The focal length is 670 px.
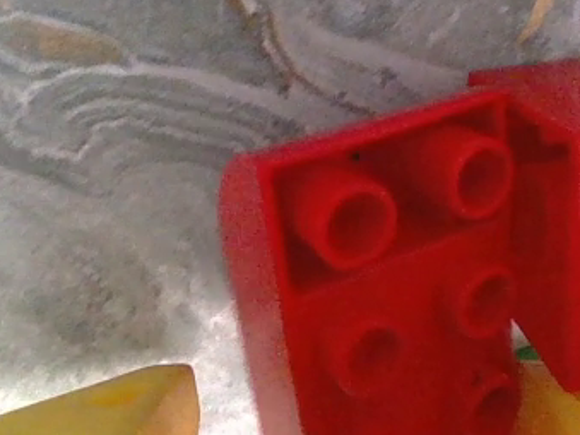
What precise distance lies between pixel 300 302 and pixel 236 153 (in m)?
0.029

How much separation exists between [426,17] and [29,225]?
0.062 metres

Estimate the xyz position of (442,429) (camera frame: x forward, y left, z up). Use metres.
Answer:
(0.086, -0.019, -0.026)

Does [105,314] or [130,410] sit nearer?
[130,410]

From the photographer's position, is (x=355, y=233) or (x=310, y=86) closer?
(x=355, y=233)

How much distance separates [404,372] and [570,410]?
1.9 cm

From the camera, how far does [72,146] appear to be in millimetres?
92

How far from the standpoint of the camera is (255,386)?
0.102 metres

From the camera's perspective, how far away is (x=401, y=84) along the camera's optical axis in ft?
0.302

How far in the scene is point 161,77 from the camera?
0.292ft

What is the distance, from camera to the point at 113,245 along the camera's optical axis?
98 millimetres

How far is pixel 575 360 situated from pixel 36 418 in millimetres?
60

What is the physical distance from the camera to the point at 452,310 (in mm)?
77

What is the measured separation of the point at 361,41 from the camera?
8.9 cm

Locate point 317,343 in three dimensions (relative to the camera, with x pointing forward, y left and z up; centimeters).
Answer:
(7.6, -0.3, -1.4)

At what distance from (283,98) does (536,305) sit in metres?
0.042

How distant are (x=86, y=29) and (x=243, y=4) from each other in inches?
0.80

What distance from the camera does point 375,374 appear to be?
0.076 m

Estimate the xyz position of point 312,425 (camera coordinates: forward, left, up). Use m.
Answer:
(0.081, -0.003, -0.024)

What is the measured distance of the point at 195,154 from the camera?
94 millimetres
